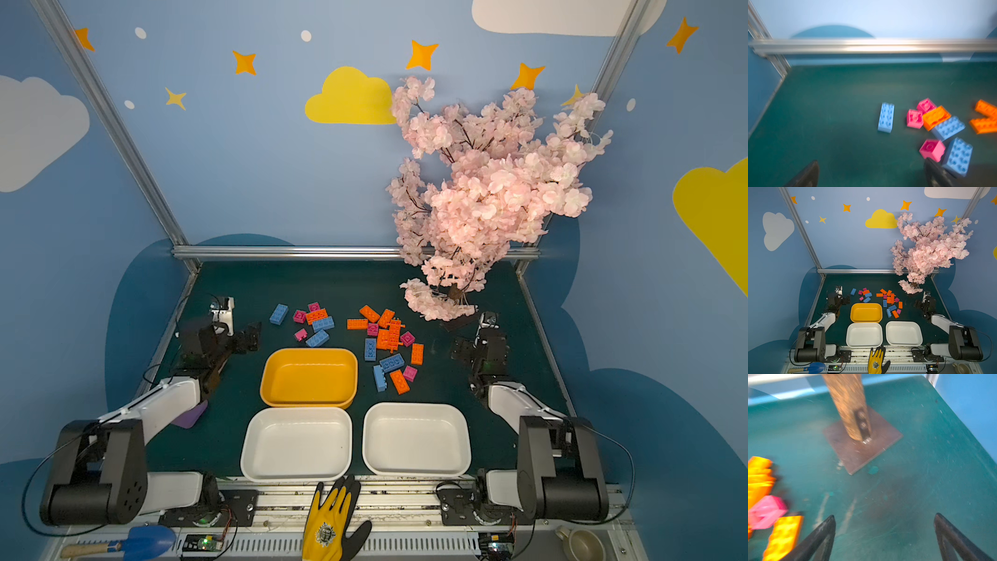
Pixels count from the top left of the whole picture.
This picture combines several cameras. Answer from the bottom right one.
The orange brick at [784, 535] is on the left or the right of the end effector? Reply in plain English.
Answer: In the photo, the orange brick at [784, 535] is found to the left of the gripper.
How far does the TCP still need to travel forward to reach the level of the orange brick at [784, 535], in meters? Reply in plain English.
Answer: The orange brick at [784, 535] lies ahead of the gripper tips, along the gripper axis, by 0.029 meters.
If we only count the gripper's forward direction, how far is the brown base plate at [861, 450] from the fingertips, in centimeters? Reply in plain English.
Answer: The along-axis distance from the fingertips to the brown base plate at [861, 450] works out to 15.1 centimeters.
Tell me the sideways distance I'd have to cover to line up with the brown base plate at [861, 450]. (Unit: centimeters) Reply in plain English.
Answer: The sideways correction needed to align the end effector with the brown base plate at [861, 450] is 4.2 centimeters left.
